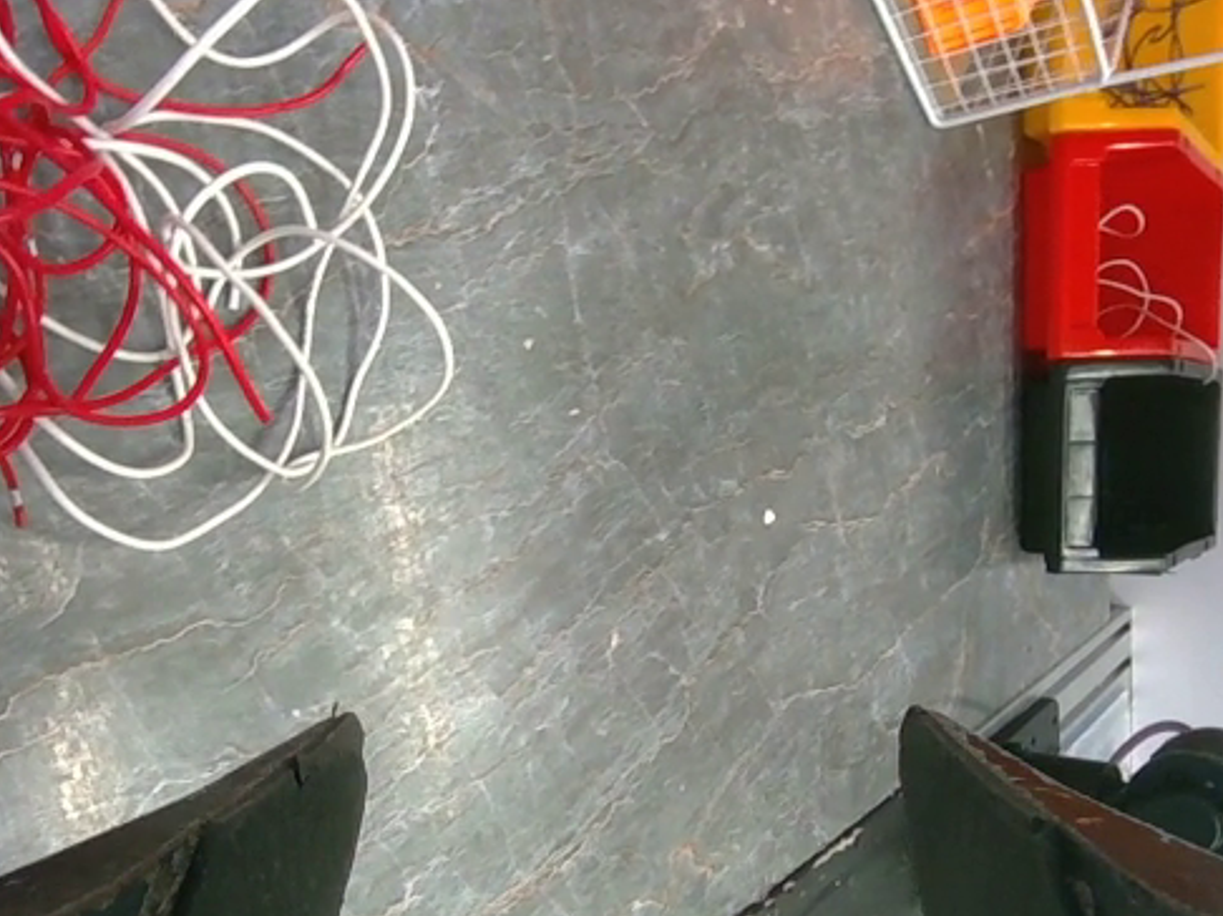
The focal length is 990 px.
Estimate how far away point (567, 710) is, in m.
0.304
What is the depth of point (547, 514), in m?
0.293
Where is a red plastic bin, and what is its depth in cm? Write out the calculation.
Position in the image: (1093, 174)
Edge pixels: (1122, 132), (1122, 356)
Apparent size = 356 - 132 = 224 px
True size ~ 11.9 cm
Depth = focal length * true size / apparent size = 990 * 11.9 / 224 = 52.6 cm
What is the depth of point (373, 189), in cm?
23.8
